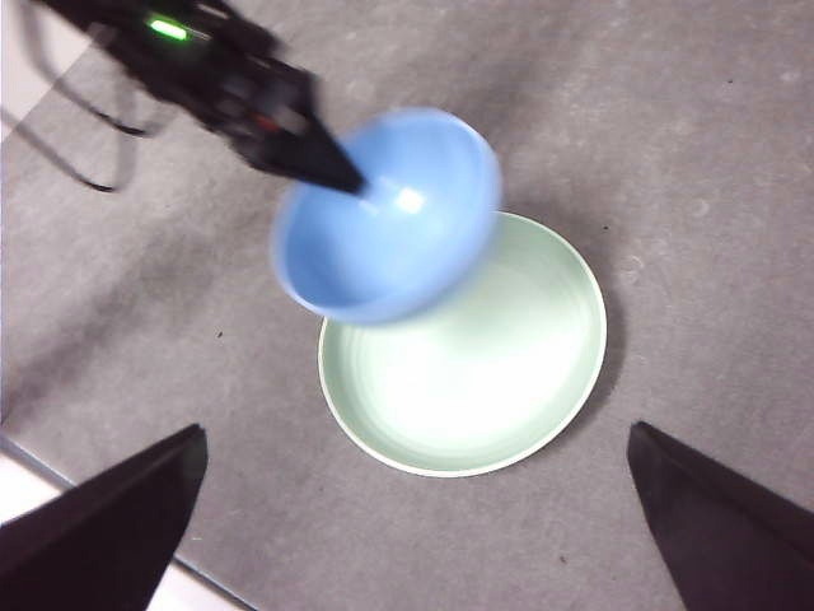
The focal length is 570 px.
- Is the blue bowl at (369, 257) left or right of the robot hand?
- Left for the blue bowl at (369, 257).
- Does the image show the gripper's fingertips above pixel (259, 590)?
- Yes.
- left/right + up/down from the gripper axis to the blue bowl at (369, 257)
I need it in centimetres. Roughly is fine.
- Shift 3 cm left and 3 cm down.
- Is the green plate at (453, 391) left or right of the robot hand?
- Right for the green plate at (453, 391).
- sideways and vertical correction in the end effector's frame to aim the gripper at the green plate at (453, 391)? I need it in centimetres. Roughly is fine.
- You'd move 2 cm right and 13 cm down.
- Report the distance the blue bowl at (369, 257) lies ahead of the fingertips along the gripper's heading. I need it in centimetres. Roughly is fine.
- Approx. 25 cm.
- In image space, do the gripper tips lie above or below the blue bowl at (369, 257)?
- The gripper tips appear below the blue bowl at (369, 257) in the picture.
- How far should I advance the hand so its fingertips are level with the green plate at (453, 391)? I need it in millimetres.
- Approx. 239 mm.
